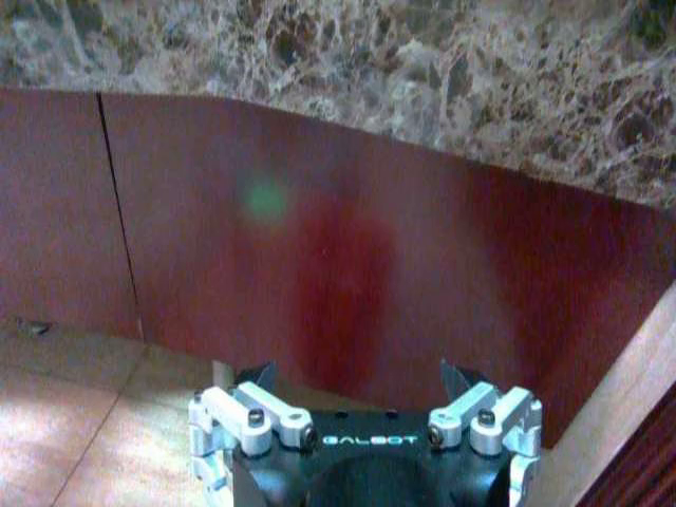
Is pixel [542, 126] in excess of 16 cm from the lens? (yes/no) yes
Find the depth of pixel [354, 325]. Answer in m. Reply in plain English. Pixel [354, 325] lies at roughly 0.559 m from the camera.
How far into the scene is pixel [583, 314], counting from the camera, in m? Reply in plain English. Along the camera's viewing axis, pixel [583, 314] is 0.508 m out.
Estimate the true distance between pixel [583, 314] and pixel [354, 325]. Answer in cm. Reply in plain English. The distance separating pixel [583, 314] and pixel [354, 325] is roughly 34.3 cm.
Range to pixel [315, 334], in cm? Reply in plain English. From where the picture was taken, pixel [315, 334] is about 57.7 cm away.
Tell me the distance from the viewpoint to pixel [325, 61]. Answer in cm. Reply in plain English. Along the camera's viewing axis, pixel [325, 61] is 33.9 cm out.
